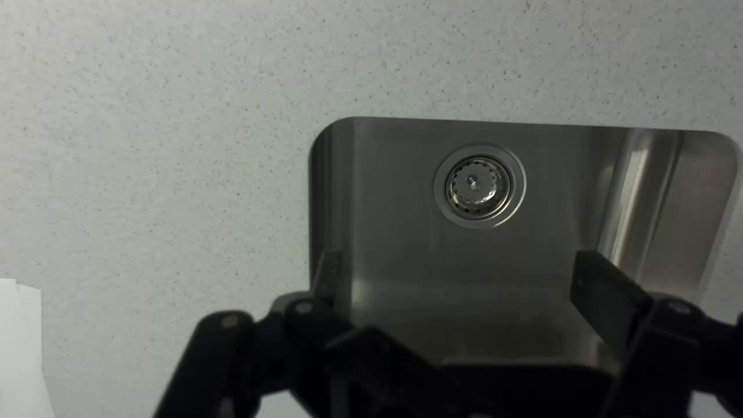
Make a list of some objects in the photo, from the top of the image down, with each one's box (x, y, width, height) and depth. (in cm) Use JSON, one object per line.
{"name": "stainless steel sink", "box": [310, 118, 428, 254], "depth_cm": 57.5}
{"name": "metal sink strainer", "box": [434, 145, 92, 84], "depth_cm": 56.3}

